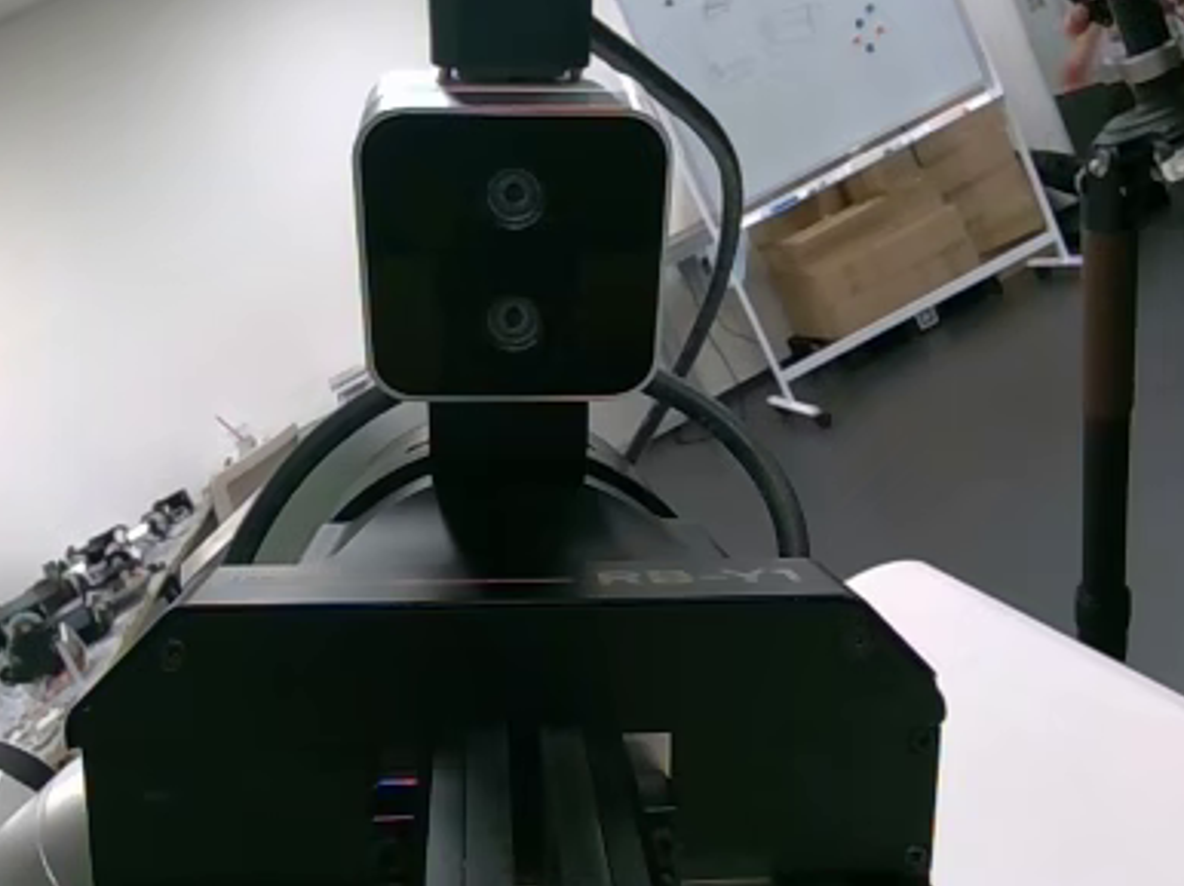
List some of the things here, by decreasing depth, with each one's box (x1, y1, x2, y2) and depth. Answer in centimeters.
cardboard box: [945, 159, 1046, 258]; 479.6 cm
cardboard box: [914, 107, 1018, 193]; 476.0 cm
cardboard box: [840, 150, 929, 205]; 474.9 cm
cardboard box: [767, 193, 978, 343]; 473.8 cm

